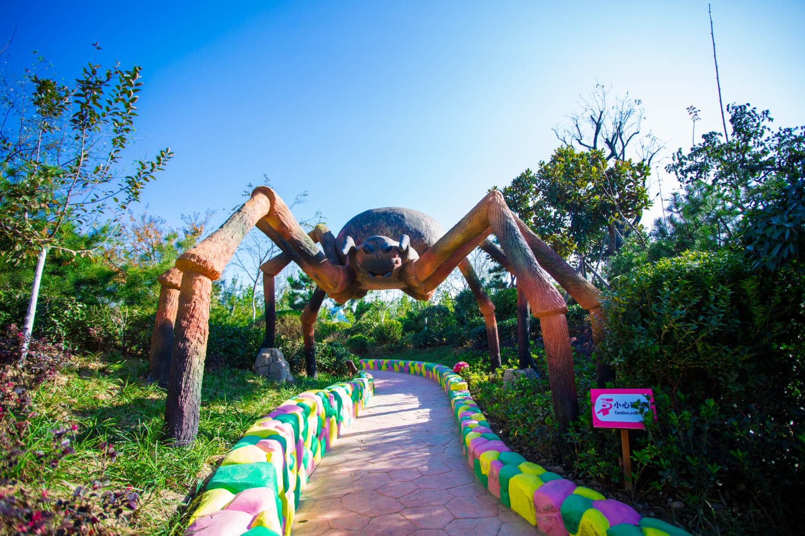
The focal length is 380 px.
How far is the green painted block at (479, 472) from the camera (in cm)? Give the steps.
Edge pixels: (473, 459), (487, 487)
Physical size ≈ 26.9 cm
Apparent size = √((487 - 473)² + (487 - 459)²) = 31 px
Distance from the camera = focal length × physical size / apparent size = 380 × 26.9 / 31 = 329.7 cm
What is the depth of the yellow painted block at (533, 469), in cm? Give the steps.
Edge pixels: (517, 466), (545, 470)
Physical size ≈ 21.5 cm
Apparent size = √((545 - 517)² + (470 - 466)²) = 28 px
Distance from the camera = focal length × physical size / apparent size = 380 × 21.5 / 28 = 291.8 cm
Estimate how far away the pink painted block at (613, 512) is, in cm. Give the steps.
Edge pixels: (592, 501), (640, 518)
Physical size ≈ 28.6 cm
Apparent size = √((640 - 592)² + (518 - 501)²) = 51 px
Distance from the camera = focal length × physical size / apparent size = 380 × 28.6 / 51 = 213.1 cm
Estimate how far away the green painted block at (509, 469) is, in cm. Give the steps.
Edge pixels: (507, 451), (507, 492)
Physical size ≈ 31.0 cm
Apparent size = 492 - 451 = 41 px
Distance from the camera = focal length × physical size / apparent size = 380 × 31.0 / 41 = 287.3 cm
